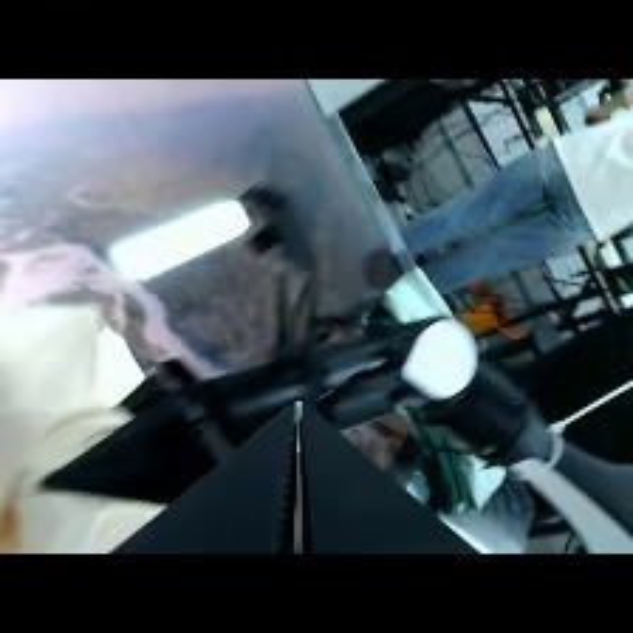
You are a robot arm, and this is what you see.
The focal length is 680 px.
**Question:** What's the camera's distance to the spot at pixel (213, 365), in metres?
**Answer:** About 0.743 m.

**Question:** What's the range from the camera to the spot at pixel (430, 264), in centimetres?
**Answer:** About 247.3 cm.

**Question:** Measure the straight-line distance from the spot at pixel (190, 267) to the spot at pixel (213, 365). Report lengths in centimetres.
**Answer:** About 11.7 cm.

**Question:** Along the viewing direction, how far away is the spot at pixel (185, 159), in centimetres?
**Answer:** About 82.9 cm.

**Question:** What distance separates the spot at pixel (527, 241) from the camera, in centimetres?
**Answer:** About 225.2 cm.

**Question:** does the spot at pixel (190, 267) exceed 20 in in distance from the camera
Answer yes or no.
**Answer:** Yes.

